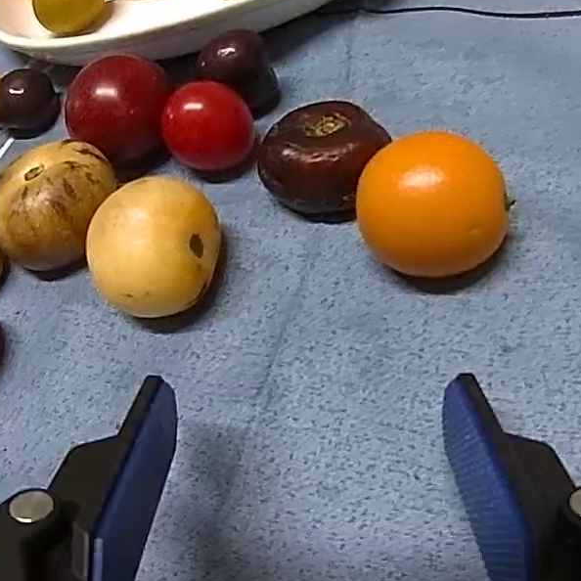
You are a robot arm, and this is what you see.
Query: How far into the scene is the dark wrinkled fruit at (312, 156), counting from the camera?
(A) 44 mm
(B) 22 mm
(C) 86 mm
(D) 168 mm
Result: D
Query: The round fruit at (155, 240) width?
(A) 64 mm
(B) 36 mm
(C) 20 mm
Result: B
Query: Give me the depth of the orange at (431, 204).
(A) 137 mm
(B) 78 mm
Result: A
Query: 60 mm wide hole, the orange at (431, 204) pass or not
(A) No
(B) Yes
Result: B
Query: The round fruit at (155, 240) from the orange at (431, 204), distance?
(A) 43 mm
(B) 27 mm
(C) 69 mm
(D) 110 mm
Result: C
